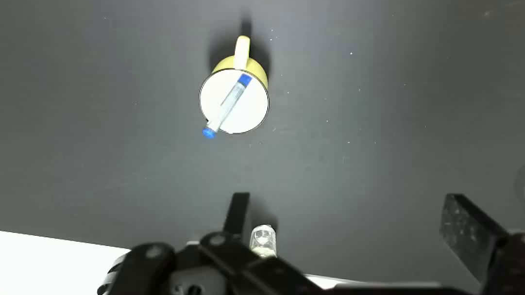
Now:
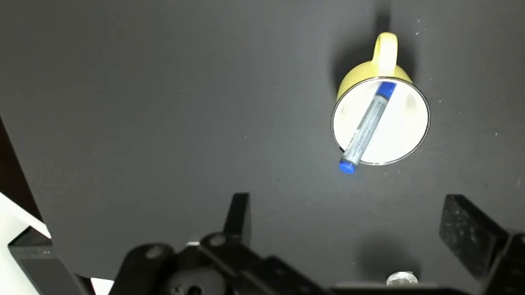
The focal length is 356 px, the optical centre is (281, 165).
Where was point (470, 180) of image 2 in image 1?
[310, 154]
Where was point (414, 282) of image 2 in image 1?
[270, 232]
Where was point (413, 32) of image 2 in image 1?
[268, 38]
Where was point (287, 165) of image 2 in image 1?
[171, 131]
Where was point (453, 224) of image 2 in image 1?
on the gripper
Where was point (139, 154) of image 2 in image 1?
[32, 109]
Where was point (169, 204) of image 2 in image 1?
[60, 158]
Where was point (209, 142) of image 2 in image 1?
[101, 104]
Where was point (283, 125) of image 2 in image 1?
[168, 97]
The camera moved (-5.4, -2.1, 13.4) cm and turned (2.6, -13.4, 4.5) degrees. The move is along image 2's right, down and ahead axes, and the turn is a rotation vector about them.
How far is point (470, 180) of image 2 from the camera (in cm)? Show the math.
In image 1: (310, 154)
Lens distortion: small
Corrected for the turn = (310, 154) rotated by (-2.6, 13.4, -4.5) degrees = (397, 164)
Shift in x = 397 − 470 = -73 px
Pixels from centre = 397 − 281 = 116 px
Depth = (focal length × move right − pixels from centre × move ahead) / shift = (356 × (-5.4) − 116 × 13.4) / (-73) = (-1922.4 − 1554.4) / (-73) = -3476.8 / (-73) = 47.6 cm
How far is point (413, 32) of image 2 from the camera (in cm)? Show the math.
In image 1: (268, 38)
Lens distortion: small
Corrected for the turn = (268, 38) rotated by (-2.6, 13.4, -4.5) degrees = (342, 52)
Shift in x = 342 − 413 = -71 px
Pixels from centre = 342 − 281 = 61 px
Depth = (focal length × move right − pixels from centre × move ahead) / shift = (356 × (-5.4) − 61 × 13.4) / (-71) = (-1922.4 − 817.4) / (-71) = -2739.8 / (-71) = 38.6 cm
